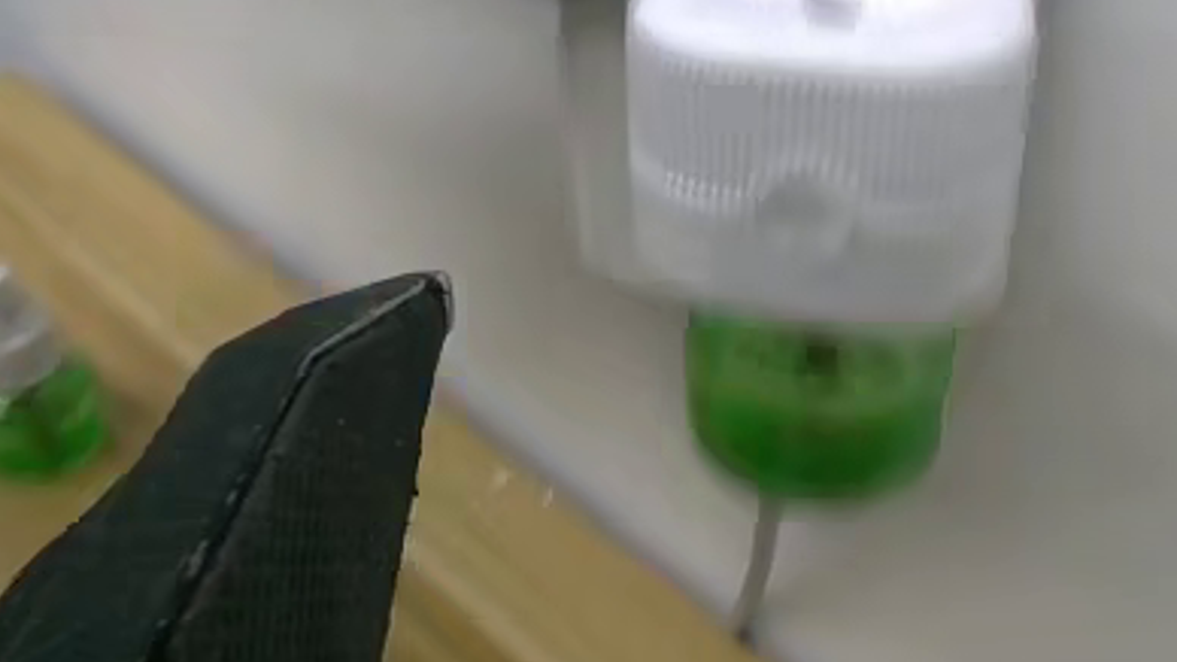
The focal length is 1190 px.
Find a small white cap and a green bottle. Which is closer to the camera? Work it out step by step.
Small white cap: pixel (13, 347), depth ~ 38.5 cm
Green bottle: pixel (808, 411), depth ~ 22.1 cm
Compare the depths: 22.1 < 38.5
Closer: green bottle
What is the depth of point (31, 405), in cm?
39.8
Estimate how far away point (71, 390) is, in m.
0.410
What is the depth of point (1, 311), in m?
0.377
